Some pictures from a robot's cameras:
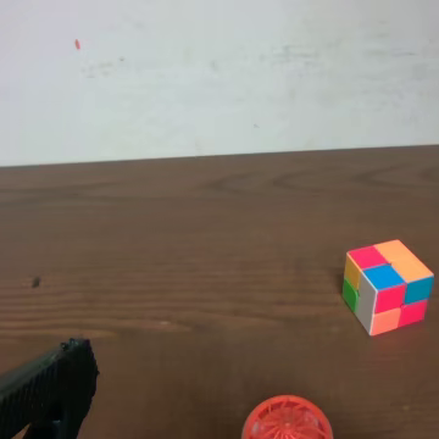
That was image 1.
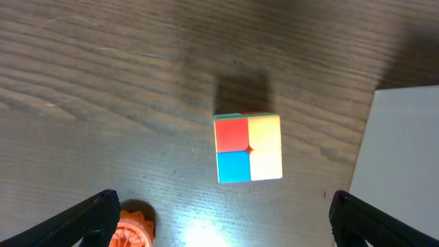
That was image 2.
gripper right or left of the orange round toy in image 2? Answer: right
